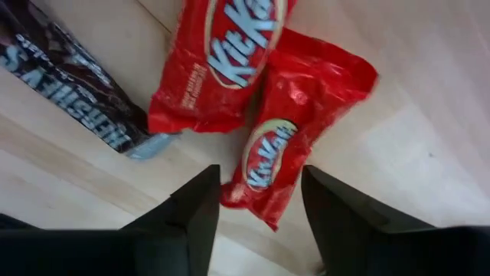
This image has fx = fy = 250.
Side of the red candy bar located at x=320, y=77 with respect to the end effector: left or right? right
